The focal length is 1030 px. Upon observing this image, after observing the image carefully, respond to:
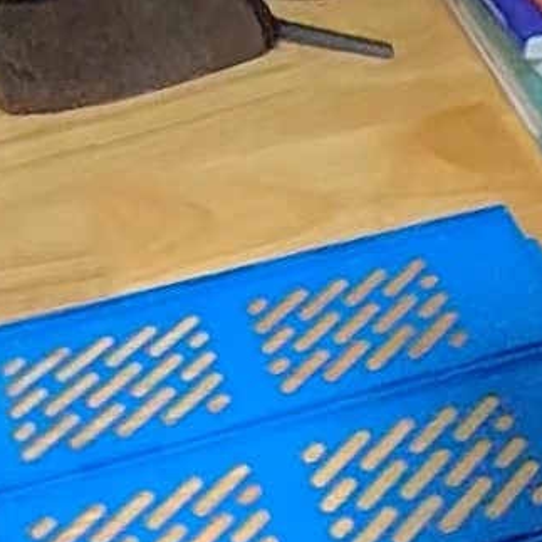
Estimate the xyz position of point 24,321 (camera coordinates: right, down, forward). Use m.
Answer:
(-0.103, 0.021, 0.439)

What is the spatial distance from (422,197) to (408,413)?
12.1 centimetres

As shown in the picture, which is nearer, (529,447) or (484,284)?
(529,447)

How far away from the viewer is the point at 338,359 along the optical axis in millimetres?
418

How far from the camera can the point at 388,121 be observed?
0.520 m

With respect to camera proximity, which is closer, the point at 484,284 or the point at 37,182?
the point at 484,284

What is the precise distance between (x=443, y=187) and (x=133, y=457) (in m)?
0.195

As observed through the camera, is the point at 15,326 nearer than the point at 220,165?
Yes

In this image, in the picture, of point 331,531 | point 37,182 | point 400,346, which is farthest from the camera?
point 37,182

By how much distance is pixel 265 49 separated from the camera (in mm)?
554

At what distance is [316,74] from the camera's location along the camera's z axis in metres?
0.544

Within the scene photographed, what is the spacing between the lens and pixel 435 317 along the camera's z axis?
1.411ft

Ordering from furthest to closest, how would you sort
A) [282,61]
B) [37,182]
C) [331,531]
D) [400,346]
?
[282,61] → [37,182] → [400,346] → [331,531]

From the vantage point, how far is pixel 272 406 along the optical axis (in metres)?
0.403

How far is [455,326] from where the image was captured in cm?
42.6

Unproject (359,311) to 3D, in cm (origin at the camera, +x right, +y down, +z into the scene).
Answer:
(3.7, 1.7, 43.5)

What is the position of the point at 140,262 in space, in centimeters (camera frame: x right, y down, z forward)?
(-5.7, -0.3, 46.0)

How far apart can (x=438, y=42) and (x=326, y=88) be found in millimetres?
69

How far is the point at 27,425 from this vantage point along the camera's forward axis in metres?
0.401

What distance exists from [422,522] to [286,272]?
0.134 m

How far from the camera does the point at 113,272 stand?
1.497 ft

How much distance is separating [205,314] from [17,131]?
0.497ft

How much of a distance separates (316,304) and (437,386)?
0.212 ft
